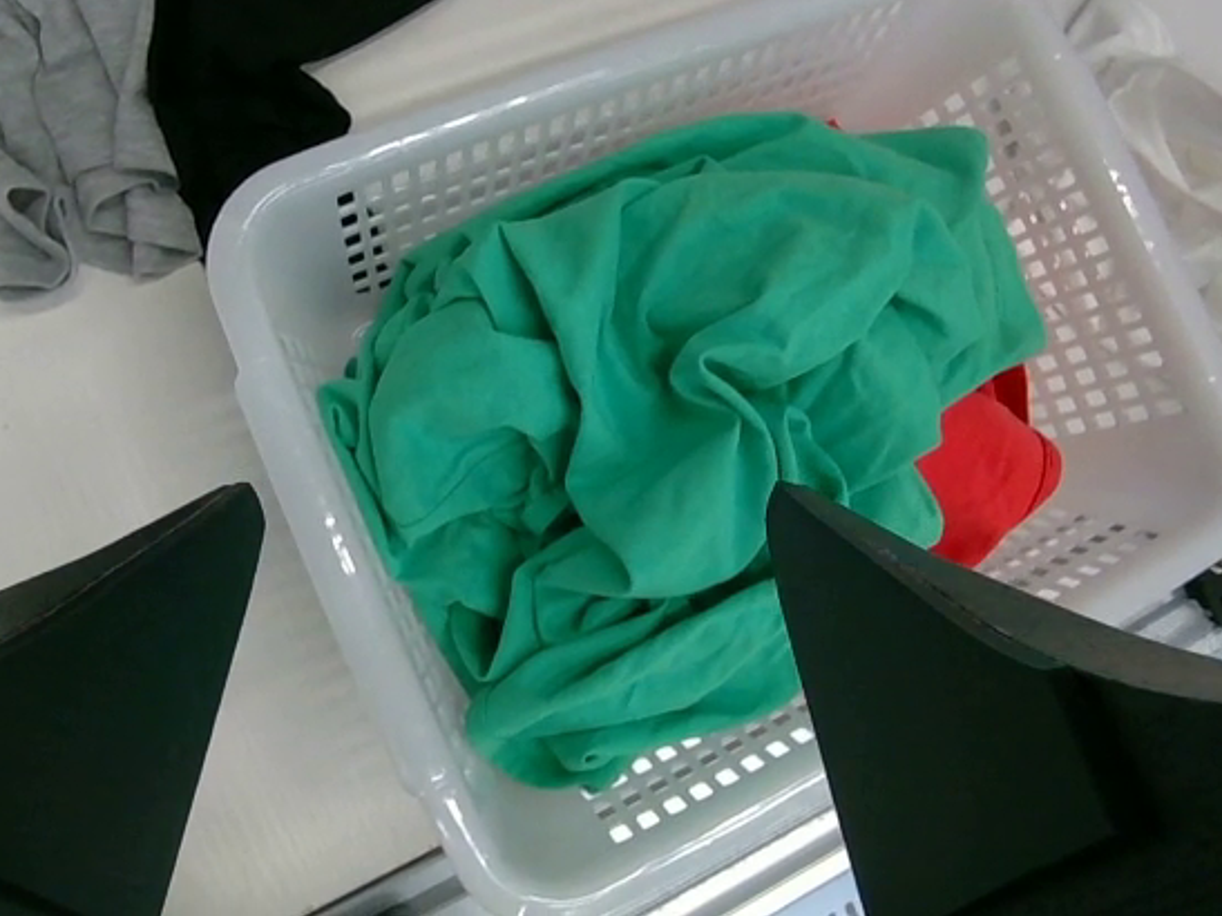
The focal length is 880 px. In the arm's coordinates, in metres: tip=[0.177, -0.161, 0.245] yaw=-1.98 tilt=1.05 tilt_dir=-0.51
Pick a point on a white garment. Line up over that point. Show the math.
White garment: at (1173, 117)
Spot straight below the gripper: (447, 516)
Gap right in the image: about 0.348 m
Gap up in the image: about 0.189 m
Image right, in the arm's axes = (cos(yaw), sin(yaw)) = (cos(-1.98), sin(-1.98)) = (-0.398, -0.917)
Image up, in the arm's axes = (-sin(yaw), cos(yaw)) = (0.917, -0.398)
Move = gap right * image right + gap up * image up = 0.348 * (-0.398, -0.917) + 0.189 * (0.917, -0.398) = (0.035, -0.394) m
New position = tip + move = (0.177, -0.161) + (0.035, -0.394) = (0.212, -0.555) m
Length of the move = sqrt(0.035^2 + (-0.394)^2) = 0.396 m
Lined up before moving (within 0.02 m)? 0.396 >= 0.02, so no
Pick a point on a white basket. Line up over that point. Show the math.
White basket: at (934, 36)
Spot straight below the gripper: (447, 516)
Gap right in the image: about 0.209 m
Gap up in the image: about 0.205 m
Image right, in the arm's axes = (cos(yaw), sin(yaw)) = (cos(-1.98), sin(-1.98)) = (-0.398, -0.917)
Image up, in the arm's axes = (-sin(yaw), cos(yaw)) = (0.917, -0.398)
Move = gap right * image right + gap up * image up = 0.209 * (-0.398, -0.917) + 0.205 * (0.917, -0.398) = (0.105, -0.273) m
New position = tip + move = (0.177, -0.161) + (0.105, -0.273) = (0.282, -0.434) m
Length of the move = sqrt(0.105^2 + (-0.273)^2) = 0.292 m
Lined up before moving (within 0.02 m)? 0.292 >= 0.02, so no
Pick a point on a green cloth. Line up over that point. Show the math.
Green cloth: at (742, 304)
Spot straight below the gripper: (447, 516)
Gap right in the image: about 0.086 m
Gap up in the image: about 0.063 m
Image right, in the arm's axes = (cos(yaw), sin(yaw)) = (cos(-1.98), sin(-1.98)) = (-0.398, -0.917)
Image up, in the arm's axes = (-sin(yaw), cos(yaw)) = (0.917, -0.398)
Move = gap right * image right + gap up * image up = 0.086 * (-0.398, -0.917) + 0.063 * (0.917, -0.398) = (0.024, -0.104) m
New position = tip + move = (0.177, -0.161) + (0.024, -0.104) = (0.201, -0.265) m
Length of the move = sqrt(0.024^2 + (-0.104)^2) = 0.107 m
Lined up before moving (within 0.02 m)? 0.107 >= 0.02, so no
